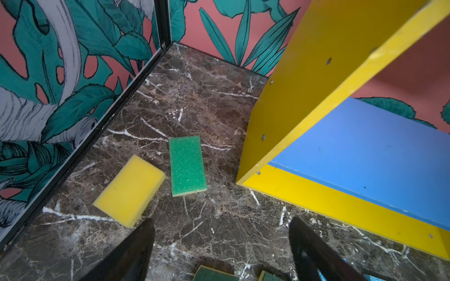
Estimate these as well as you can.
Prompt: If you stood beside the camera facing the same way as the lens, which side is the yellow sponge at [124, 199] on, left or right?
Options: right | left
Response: left

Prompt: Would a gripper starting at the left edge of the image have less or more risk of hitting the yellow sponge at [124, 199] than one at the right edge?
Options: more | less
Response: more

